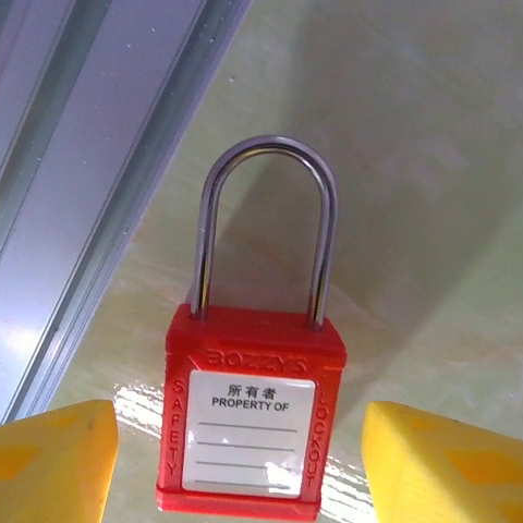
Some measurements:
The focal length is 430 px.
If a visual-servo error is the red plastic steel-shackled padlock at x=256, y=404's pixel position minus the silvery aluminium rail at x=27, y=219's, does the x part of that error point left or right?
right

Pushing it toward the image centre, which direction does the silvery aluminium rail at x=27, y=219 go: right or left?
right

